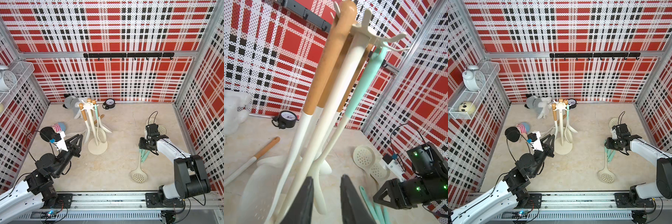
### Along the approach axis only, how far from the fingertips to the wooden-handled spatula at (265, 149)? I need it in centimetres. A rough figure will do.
27 cm

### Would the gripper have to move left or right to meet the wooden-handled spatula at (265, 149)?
left

